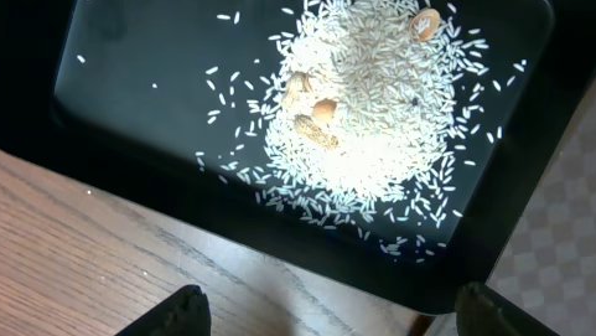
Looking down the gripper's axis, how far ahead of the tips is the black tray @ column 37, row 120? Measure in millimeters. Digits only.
141

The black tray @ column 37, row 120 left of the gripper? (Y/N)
Y

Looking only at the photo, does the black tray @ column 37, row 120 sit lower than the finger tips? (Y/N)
N

